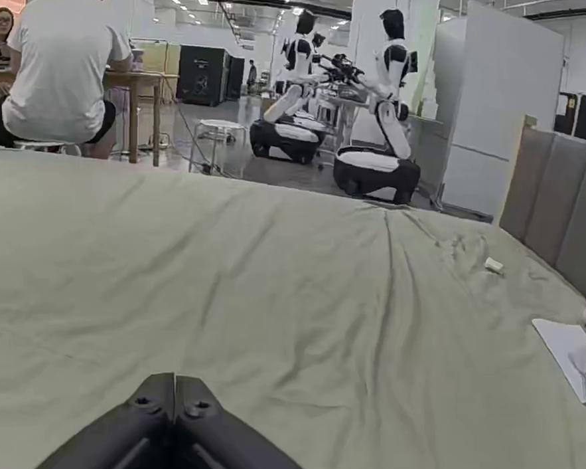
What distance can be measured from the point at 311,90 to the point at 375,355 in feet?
11.782

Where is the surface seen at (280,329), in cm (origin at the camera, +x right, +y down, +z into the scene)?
(-1.3, 12.3, 48.6)

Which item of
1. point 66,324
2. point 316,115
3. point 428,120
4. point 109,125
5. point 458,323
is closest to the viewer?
point 66,324

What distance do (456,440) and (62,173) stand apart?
1026mm

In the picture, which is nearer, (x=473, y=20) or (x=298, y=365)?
(x=298, y=365)

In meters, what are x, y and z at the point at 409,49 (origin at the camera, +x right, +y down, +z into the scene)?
(1.014, -1.432, 2.783)

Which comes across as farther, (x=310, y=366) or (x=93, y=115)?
(x=93, y=115)

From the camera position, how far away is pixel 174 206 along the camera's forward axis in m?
0.802

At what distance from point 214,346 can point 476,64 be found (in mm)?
3233

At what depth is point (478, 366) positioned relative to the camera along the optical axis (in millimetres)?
496

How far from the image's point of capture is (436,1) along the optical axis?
311.3 cm

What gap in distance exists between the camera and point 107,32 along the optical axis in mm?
1272

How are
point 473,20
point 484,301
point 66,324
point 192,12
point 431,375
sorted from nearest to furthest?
point 66,324 < point 431,375 < point 484,301 < point 473,20 < point 192,12

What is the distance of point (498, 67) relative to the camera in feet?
9.049

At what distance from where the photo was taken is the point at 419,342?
0.525 m

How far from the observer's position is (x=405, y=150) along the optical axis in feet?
10.098

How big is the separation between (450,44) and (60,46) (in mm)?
3251

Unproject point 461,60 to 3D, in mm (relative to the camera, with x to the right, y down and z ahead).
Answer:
(1516, -1399, 2866)

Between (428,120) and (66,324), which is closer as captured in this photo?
(66,324)

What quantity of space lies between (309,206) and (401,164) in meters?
2.223

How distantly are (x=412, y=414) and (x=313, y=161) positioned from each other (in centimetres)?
369.9

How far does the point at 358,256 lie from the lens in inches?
29.79

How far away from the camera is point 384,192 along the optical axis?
3046 mm
